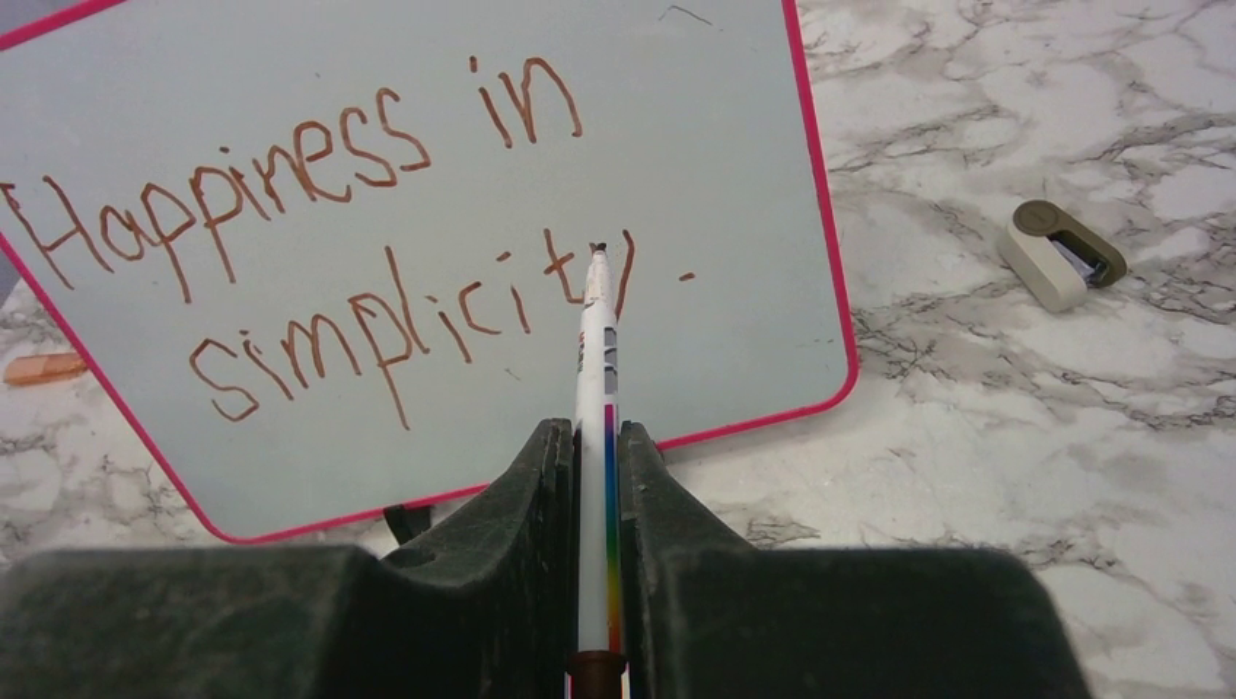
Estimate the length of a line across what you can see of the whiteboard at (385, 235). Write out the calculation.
Real span ≈ 42.2 cm
Edge pixels: (39, 294), (821, 161)
Span in the image = √((821 − 39)² + (294 − 161)²) = 793 px
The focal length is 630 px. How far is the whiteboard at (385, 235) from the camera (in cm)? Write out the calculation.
Depth = focal length × real span / span in the image = 630 × 42.2 / 793 = 33.5 cm
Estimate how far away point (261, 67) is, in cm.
29.0
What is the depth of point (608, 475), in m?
0.127
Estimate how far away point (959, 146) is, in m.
0.439
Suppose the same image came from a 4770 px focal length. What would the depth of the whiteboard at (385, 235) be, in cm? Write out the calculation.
Depth = focal length × real span / span in the image = 4770 × 42.2 / 793 = 253.8 cm
